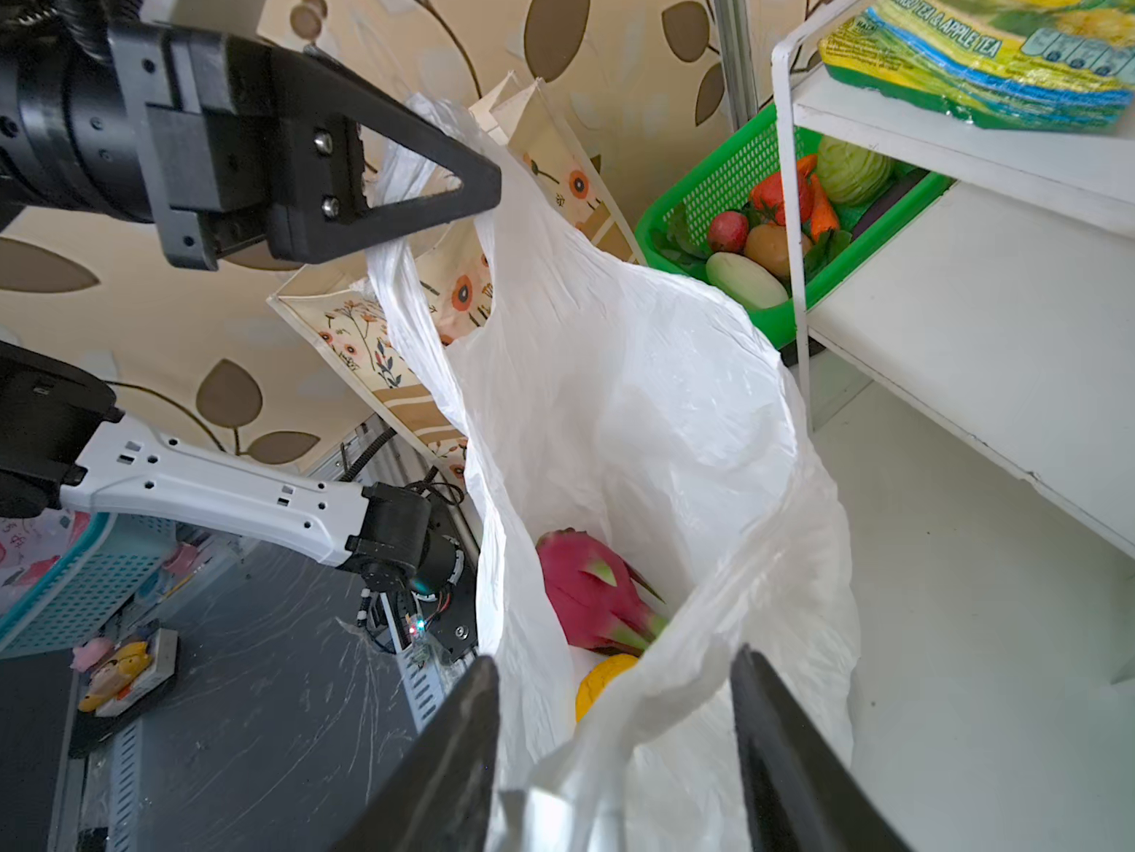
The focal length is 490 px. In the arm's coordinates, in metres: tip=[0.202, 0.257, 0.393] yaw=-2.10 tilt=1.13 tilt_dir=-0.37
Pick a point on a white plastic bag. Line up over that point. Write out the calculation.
White plastic bag: at (649, 349)
Going straight down, the gripper lands at: (767, 757)
Gap right in the image ≈ -0.011 m
Gap up in the image ≈ 0.171 m
Image right, in the arm's axes = (cos(yaw), sin(yaw)) = (cos(-2.10), sin(-2.10)) = (-0.505, -0.863)
Image up, in the arm's axes = (-sin(yaw), cos(yaw)) = (0.863, -0.505)
Move = gap right × image right + gap up × image up = -0.011 × (-0.505, -0.863) + 0.171 × (0.863, -0.505) = (0.153, -0.077) m
Goal = tip + move = (0.202, 0.257) + (0.153, -0.077) = (0.355, 0.180) m
Length of the move = √(0.153² + (-0.077)²) = 0.171 m
Lined up before moving (within 0.02 m)? 0.171 ≥ 0.02, so no
